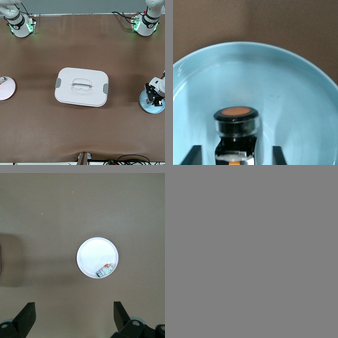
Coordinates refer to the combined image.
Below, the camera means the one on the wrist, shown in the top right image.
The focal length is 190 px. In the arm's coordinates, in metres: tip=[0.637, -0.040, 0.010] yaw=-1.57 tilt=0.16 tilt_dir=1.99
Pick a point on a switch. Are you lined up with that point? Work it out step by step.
Switch: pixel (236, 152)
Going straight down, the gripper lands at: (236, 161)
Offset right in the image ≈ 0.006 m
Offset up in the image ≈ 0.021 m
Image right, in the arm's axes = (cos(yaw), sin(yaw)) = (cos(-1.57), sin(-1.57)) = (0.001, -1.000)
Image up, in the arm's axes = (-sin(yaw), cos(yaw)) = (1.000, 0.001)
Move = offset right × image right + offset up × image up = 0.006 × (0.001, -1.000) + 0.021 × (1.000, 0.001) = (0.021, -0.006) m
New position = tip + move = (0.637, -0.040) + (0.021, -0.006) = (0.658, -0.046) m
Length of the move = √(0.021² + (-0.006)²) = 0.022 m
Lined up (within 0.02 m)? 0.022 ≥ 0.02, so no
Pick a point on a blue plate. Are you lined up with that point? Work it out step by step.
Blue plate: pixel (312, 111)
Going straight down, the gripper lands at: (236, 161)
Offset right in the image ≈ 0.062 m
Offset up in the image ≈ 0.043 m
Image right, in the arm's axes = (cos(yaw), sin(yaw)) = (cos(-1.57), sin(-1.57)) = (0.001, -1.000)
Image up, in the arm's axes = (-sin(yaw), cos(yaw)) = (1.000, 0.001)
Move = offset right × image right + offset up × image up = 0.062 × (0.001, -1.000) + 0.043 × (1.000, 0.001) = (0.043, -0.062) m
New position = tip + move = (0.637, -0.040) + (0.043, -0.062) = (0.680, -0.102) m
Length of the move = √(0.043² + (-0.062)²) = 0.075 m
Lined up (within 0.02 m)? 0.075 ≥ 0.02, so no
